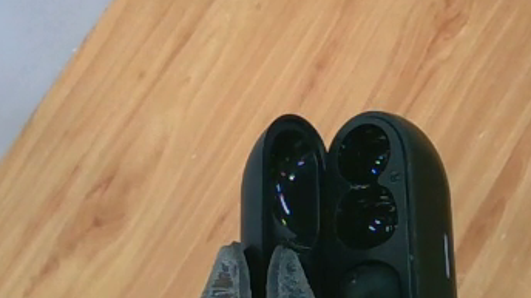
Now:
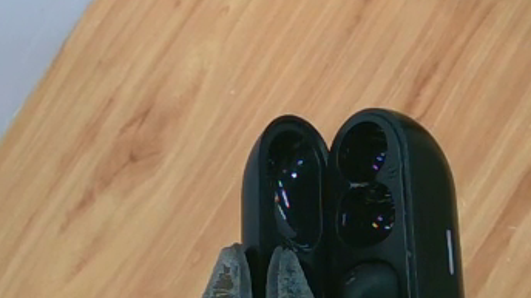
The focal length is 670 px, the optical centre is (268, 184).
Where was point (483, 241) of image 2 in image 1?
hidden
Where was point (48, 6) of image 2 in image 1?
[17, 80]
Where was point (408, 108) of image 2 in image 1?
hidden
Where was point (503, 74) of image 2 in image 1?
[447, 132]
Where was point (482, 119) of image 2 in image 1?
hidden
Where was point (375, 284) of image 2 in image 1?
moved
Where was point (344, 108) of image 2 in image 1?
hidden
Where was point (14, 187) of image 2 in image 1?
out of view
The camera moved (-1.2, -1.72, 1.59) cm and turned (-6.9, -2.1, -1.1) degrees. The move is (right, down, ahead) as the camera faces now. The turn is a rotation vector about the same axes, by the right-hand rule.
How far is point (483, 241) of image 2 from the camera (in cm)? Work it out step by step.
Same point in image 1: hidden, so can't triangulate
Depth ~ 41.5 cm
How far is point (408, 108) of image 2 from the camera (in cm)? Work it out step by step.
Same point in image 1: hidden, so can't triangulate
Depth ~ 46.3 cm
